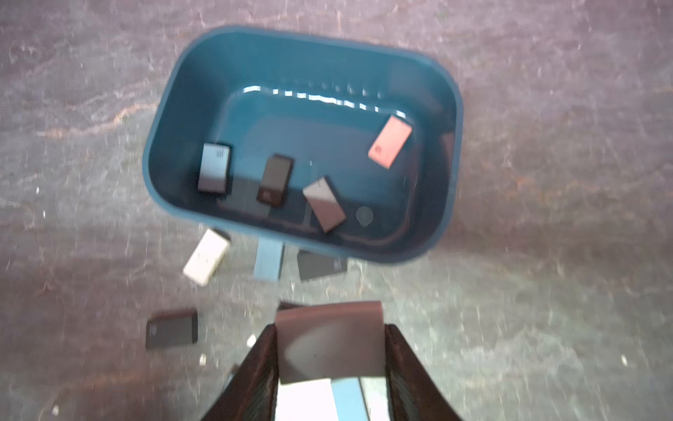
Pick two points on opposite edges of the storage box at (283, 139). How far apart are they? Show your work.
True span ≈ 24.3 cm
Edge pixels: (155, 119), (457, 166)
Span in pixels = √((457 − 155)² + (166 − 119)²) = 306 px
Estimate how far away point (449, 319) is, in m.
0.216
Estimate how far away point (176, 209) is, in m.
0.179
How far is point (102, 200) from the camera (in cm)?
25.7
